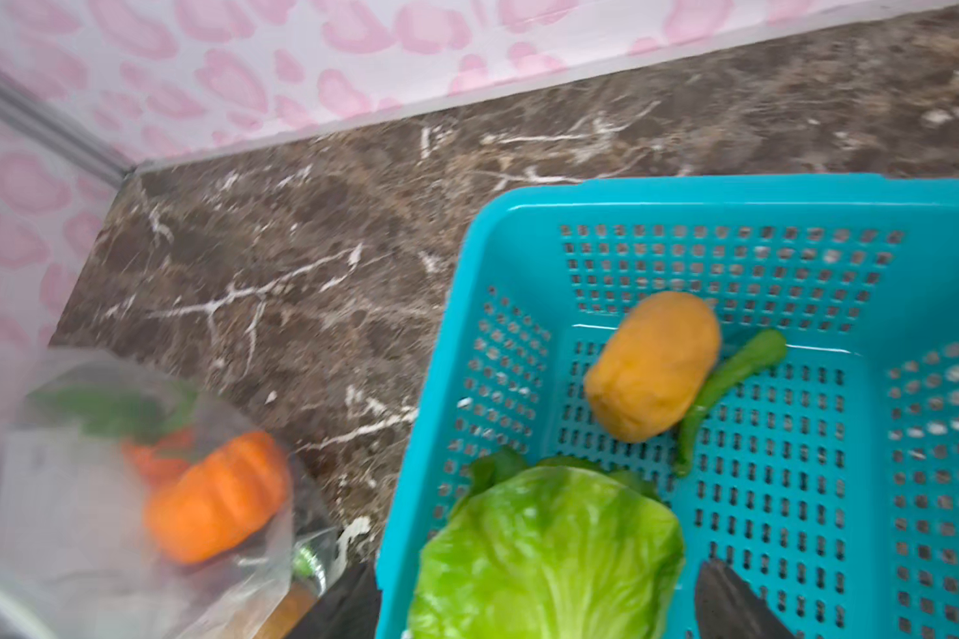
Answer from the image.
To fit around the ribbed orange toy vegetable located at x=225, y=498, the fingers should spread 5.1 centimeters.
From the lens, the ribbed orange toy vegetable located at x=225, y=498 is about 25.8 centimeters away.
